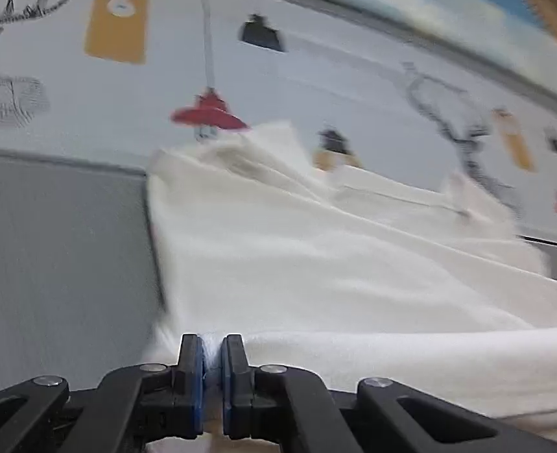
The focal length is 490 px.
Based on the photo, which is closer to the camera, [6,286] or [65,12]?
[6,286]

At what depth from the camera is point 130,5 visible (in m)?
0.472

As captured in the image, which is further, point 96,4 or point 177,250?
point 96,4

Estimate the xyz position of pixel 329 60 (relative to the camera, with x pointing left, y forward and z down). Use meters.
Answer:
(-0.067, 0.581, -0.207)

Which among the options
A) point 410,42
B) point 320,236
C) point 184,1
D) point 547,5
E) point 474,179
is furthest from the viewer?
point 547,5

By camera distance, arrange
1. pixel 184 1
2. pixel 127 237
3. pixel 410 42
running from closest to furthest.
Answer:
1. pixel 127 237
2. pixel 184 1
3. pixel 410 42

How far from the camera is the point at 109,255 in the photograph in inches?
13.24

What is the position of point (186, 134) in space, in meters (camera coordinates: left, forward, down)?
(0.081, 0.422, -0.082)

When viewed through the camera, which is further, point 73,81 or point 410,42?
point 410,42

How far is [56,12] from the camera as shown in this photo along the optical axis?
1.382 ft

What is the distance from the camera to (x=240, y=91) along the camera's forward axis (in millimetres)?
481

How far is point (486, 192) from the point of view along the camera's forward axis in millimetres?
597

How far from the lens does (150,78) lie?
1.423 feet

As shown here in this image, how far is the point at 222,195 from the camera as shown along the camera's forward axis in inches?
15.38

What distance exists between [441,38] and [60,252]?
2.323 feet

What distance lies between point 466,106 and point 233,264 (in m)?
0.507

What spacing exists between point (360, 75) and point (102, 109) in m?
0.341

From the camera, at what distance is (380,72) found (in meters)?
0.622

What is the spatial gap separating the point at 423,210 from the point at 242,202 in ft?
0.726

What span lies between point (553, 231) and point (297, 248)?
1.579ft

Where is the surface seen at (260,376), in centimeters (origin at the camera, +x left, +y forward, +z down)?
(0.4, 11.0, 3.5)

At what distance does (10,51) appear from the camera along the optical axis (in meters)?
0.375

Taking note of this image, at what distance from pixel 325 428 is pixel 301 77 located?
50.0 cm
